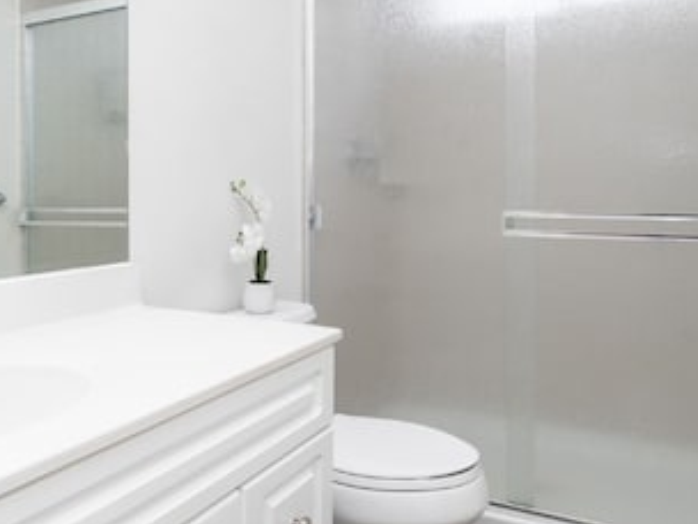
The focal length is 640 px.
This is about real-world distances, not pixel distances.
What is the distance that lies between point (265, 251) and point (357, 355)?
2.00 feet

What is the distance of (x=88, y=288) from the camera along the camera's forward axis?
1387 millimetres

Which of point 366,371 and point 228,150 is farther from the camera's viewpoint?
point 366,371

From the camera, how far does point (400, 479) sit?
1.53 meters

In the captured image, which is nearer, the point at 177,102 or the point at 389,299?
the point at 177,102

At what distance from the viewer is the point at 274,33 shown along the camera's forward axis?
6.76 feet

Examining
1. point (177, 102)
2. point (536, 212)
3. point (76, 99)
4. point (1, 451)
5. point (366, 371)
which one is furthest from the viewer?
point (366, 371)

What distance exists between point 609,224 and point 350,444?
3.14 ft

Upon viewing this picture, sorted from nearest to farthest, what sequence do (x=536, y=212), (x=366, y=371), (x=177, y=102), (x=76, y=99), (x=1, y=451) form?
(x=1, y=451) → (x=76, y=99) → (x=177, y=102) → (x=536, y=212) → (x=366, y=371)

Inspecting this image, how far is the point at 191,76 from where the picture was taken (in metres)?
1.67

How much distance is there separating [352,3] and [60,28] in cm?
112

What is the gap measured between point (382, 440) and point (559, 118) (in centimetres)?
105

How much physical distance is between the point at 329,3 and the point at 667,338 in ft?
4.97

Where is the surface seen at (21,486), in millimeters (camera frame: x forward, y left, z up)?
(657, 323, -217)

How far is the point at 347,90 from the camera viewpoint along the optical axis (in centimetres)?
220

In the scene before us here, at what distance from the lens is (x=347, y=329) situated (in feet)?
7.55

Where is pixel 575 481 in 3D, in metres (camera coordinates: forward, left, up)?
(2.01, -0.67, -0.64)

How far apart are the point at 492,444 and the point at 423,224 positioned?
73cm

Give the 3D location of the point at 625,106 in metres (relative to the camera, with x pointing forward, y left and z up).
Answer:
(1.80, -0.79, 0.45)

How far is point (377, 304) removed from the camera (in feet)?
7.36

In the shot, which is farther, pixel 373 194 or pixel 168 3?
pixel 373 194

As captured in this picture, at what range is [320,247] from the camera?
2288 mm

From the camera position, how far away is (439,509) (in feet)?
4.97
